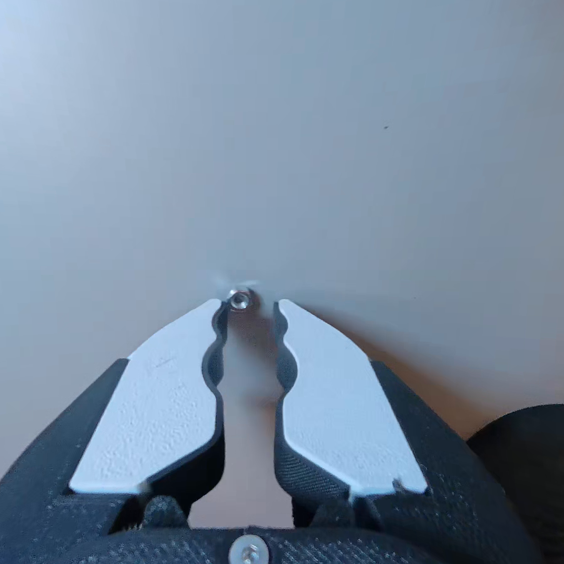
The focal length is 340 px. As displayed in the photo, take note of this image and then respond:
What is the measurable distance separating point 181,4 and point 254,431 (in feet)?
0.57

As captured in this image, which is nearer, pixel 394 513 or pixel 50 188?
pixel 394 513

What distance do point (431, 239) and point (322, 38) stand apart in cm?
8.0

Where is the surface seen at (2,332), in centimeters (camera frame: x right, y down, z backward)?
(-12.4, 2.3, -13.5)

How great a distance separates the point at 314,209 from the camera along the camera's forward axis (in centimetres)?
13.4

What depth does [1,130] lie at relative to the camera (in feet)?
0.36

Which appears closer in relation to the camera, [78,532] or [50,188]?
[78,532]

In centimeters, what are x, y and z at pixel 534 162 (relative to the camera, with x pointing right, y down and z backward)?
(9.0, -4.1, -13.8)

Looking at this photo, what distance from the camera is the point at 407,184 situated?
0.444 feet

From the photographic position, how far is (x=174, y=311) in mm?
142

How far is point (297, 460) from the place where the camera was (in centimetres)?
6.5

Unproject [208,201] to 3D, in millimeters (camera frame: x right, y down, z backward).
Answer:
(-28, -29, -128)

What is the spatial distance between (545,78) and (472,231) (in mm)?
50

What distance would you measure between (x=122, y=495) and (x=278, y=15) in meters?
0.13

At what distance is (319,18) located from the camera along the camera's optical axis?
0.374 feet

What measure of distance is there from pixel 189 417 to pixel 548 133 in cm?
15.2

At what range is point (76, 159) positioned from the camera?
117mm

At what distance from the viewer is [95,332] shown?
0.14 meters

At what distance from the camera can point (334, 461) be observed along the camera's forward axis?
0.211ft

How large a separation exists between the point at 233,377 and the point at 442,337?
101mm
